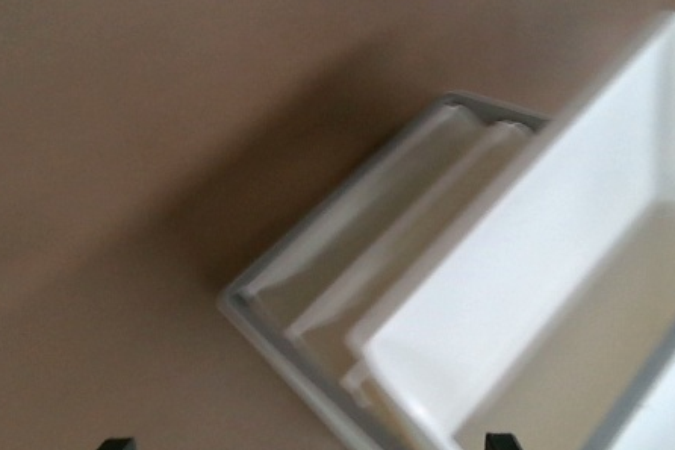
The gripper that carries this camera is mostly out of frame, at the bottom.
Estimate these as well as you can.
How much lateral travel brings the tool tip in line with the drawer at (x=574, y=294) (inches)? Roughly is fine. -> right: 6
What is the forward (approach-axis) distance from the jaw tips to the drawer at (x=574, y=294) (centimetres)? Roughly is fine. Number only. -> 22
